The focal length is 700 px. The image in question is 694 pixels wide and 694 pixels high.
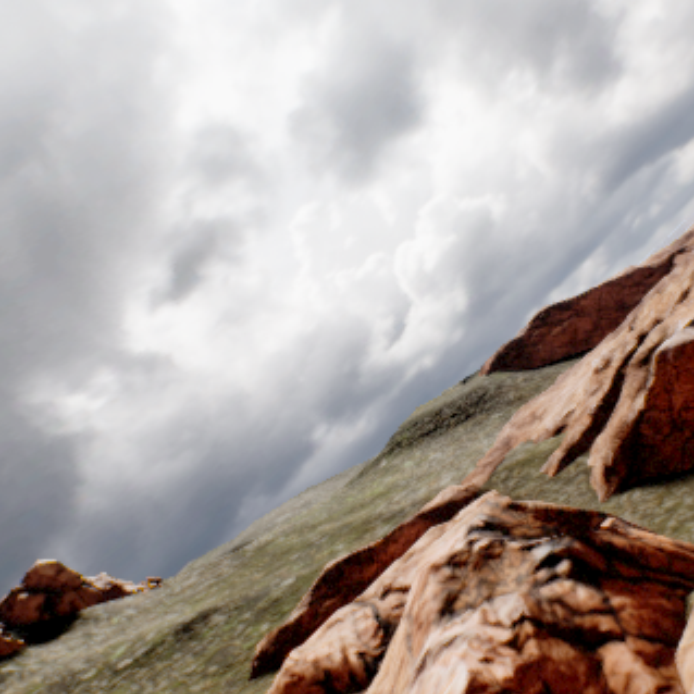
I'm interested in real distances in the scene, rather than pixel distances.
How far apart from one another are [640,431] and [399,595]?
1461cm

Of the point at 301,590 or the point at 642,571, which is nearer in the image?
the point at 642,571

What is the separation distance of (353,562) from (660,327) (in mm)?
22338

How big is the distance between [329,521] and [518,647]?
46.9 metres

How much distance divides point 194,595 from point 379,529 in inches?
800

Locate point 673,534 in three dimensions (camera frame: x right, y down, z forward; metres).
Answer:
(13.55, 7.81, 27.27)

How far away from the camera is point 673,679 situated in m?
16.2

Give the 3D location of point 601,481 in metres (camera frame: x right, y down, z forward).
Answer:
(13.51, 7.21, 35.19)

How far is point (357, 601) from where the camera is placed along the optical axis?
3361 centimetres

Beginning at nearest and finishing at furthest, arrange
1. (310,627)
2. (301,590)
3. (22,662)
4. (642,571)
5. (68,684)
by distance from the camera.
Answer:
(642,571), (310,627), (301,590), (68,684), (22,662)

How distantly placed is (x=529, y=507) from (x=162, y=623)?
4046cm

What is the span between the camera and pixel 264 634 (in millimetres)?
44418

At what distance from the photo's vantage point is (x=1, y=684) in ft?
186

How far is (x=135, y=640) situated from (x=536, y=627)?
4409 cm

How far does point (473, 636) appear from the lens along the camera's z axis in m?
18.3

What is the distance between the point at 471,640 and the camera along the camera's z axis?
18121mm

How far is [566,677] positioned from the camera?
663 inches

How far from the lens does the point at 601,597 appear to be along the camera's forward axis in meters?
19.0

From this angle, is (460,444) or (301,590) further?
(460,444)

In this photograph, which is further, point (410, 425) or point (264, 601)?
point (410, 425)

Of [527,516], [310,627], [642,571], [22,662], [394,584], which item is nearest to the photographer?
[642,571]

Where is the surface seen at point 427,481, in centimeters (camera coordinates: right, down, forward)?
(693, 1136, 5681)

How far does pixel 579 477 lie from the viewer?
38845 mm
